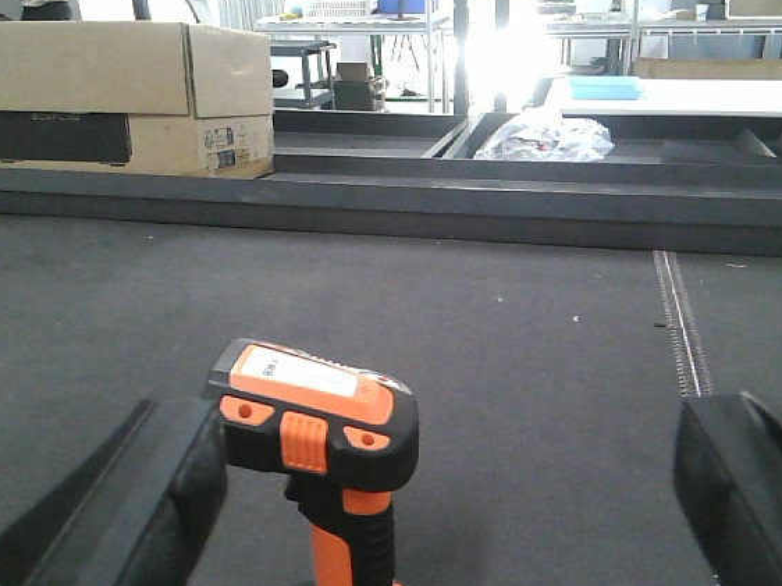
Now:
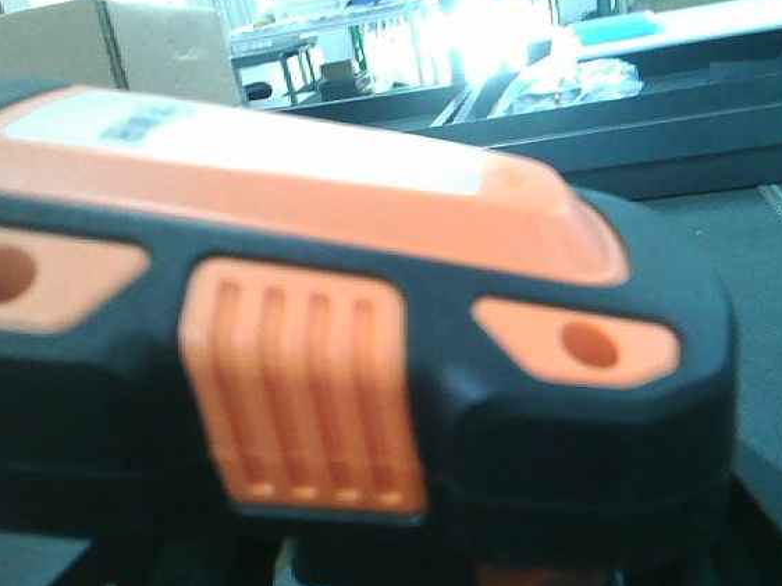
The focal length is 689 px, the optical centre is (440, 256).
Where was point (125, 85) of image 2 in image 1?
[193, 91]
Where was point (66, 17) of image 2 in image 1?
[157, 33]
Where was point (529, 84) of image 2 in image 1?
[518, 128]
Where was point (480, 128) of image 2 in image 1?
[463, 168]
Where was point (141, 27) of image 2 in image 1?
[210, 47]
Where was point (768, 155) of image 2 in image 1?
[662, 228]
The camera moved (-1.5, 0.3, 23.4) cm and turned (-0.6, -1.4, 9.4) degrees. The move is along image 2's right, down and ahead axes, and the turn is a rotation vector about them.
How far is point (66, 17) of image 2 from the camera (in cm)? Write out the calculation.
Match in image 1: (157, 33)
Lens distortion: small
Corrected for the turn = (157, 33) rotated by (0.6, 1.4, -9.4) degrees = (143, 75)
Parallax in x = 143 - 66 = 77 px
Pixels from centre = 143 - 440 = -297 px
Depth = (focal length * move right - pixels from centre * move ahead) / parallax = (689 * (-1.5) - (-297) * 23.4) / 77 = (-1033.5 - (-6949.8)) / 77 = 5916.3 / 77 = 76.8 cm
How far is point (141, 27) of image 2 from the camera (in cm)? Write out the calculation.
Match in image 1: (210, 47)
Lens distortion: small
Corrected for the turn = (210, 47) rotated by (0.6, 1.4, -9.4) degrees = (197, 80)
Parallax in x = 197 - 141 = 56 px
Pixels from centre = 197 - 440 = -243 px
Depth = (focal length * move right - pixels from centre * move ahead) / parallax = (689 * (-1.5) - (-243) * 23.4) / 56 = (-1033.5 - (-5686.2)) / 56 = 4652.7 / 56 = 83.1 cm
